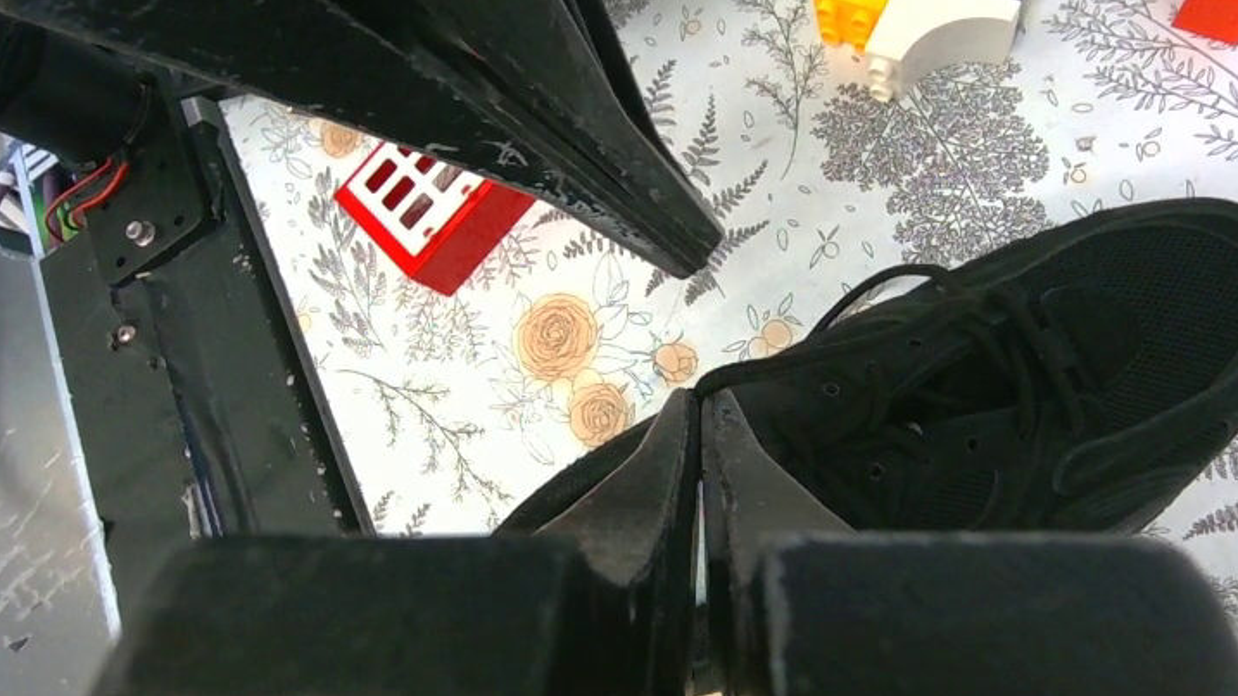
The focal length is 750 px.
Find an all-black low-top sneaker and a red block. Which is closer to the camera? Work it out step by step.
All-black low-top sneaker: pixel (1031, 394), depth ≈ 20.3 cm
Red block: pixel (437, 216), depth ≈ 32.3 cm
Comparison: 20.3 < 32.3
Answer: all-black low-top sneaker
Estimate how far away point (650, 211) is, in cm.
15.0
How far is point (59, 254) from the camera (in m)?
0.417
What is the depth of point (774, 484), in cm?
9.4
